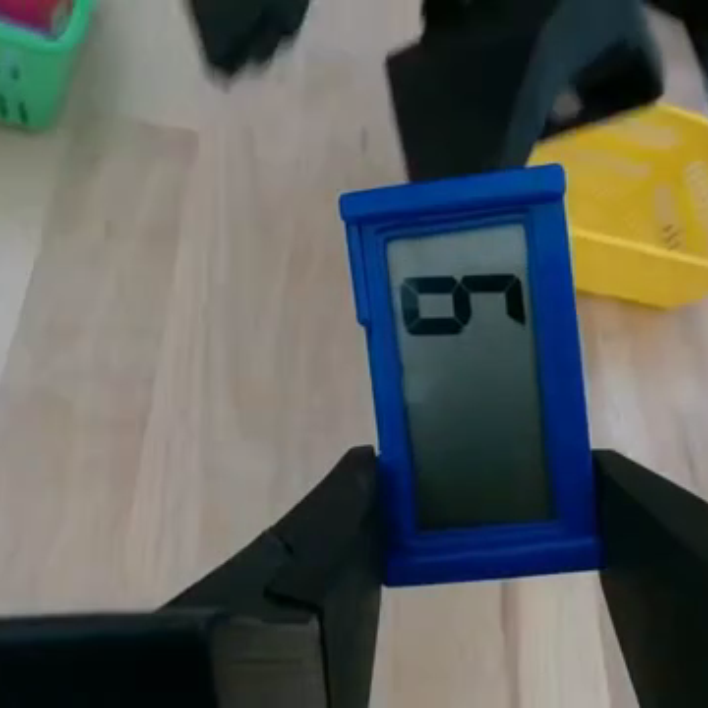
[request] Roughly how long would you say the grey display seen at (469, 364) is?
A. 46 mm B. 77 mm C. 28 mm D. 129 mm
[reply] A. 46 mm
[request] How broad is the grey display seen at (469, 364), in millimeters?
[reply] 21 mm
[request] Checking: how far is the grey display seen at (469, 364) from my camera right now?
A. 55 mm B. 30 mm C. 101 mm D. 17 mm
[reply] C. 101 mm
